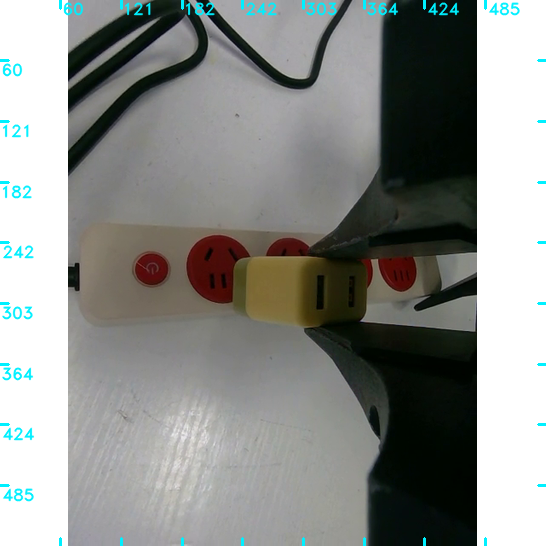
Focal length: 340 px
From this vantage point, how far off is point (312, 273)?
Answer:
about 5.1 inches
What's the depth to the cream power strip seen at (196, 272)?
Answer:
about 6.6 inches
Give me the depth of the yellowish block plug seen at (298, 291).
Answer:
about 5.1 inches
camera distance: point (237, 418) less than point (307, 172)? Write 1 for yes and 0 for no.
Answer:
1
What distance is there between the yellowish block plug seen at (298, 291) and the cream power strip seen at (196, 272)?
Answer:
about 2.5 inches
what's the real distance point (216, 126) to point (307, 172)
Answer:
about 3.0 inches
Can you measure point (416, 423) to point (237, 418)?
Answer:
about 6.6 inches
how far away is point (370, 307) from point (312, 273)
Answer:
about 5.8 inches
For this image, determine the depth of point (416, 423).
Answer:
about 1.8 inches
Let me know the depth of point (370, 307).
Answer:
about 10.3 inches
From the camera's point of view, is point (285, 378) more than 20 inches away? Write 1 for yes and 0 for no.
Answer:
0
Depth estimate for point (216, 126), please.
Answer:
about 9.1 inches
